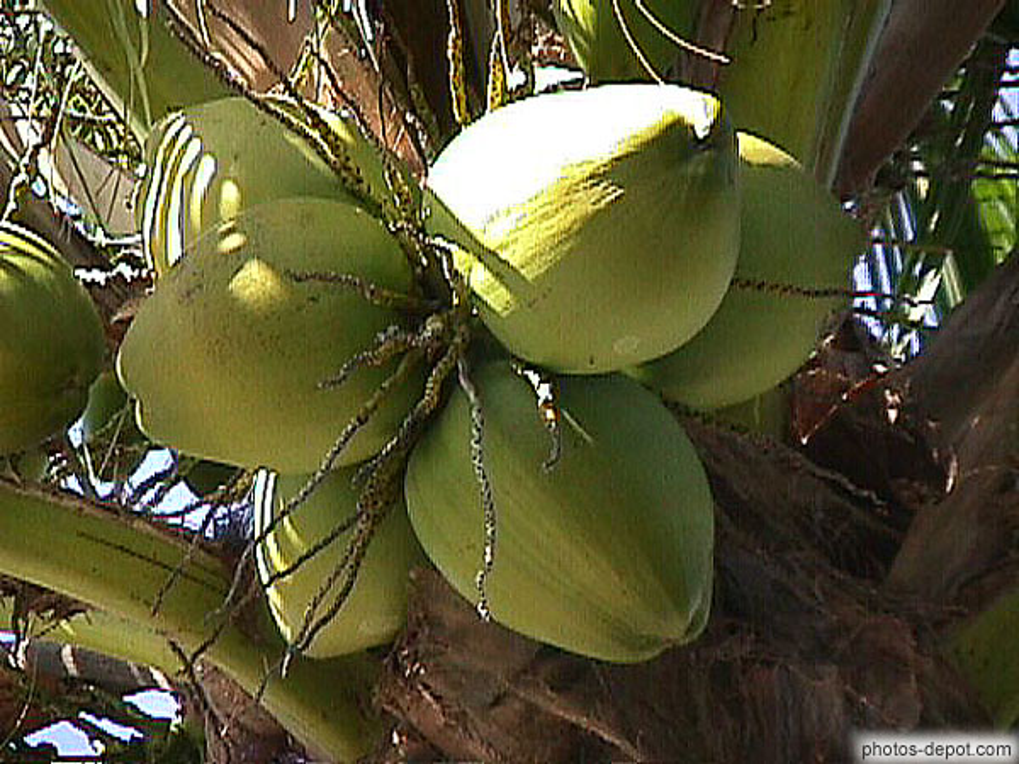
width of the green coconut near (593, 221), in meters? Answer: 0.191 meters
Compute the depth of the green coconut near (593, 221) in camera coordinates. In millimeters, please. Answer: 1701 millimeters
